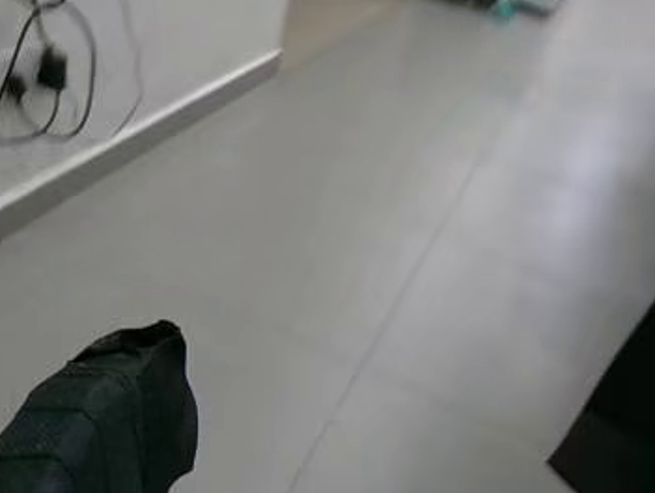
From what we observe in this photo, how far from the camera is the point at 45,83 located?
136.4cm

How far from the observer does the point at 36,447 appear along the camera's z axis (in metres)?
0.07

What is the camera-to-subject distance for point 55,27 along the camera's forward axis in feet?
4.46

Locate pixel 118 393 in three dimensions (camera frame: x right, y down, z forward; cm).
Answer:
(-2.2, 1.6, 8.2)

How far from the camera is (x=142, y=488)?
0.09 m

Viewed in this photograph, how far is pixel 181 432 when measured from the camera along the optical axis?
0.10 m

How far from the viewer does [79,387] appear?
0.08 metres

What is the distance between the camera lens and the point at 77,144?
5.141ft

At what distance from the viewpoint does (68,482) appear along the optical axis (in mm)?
69

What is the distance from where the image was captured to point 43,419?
0.250 feet
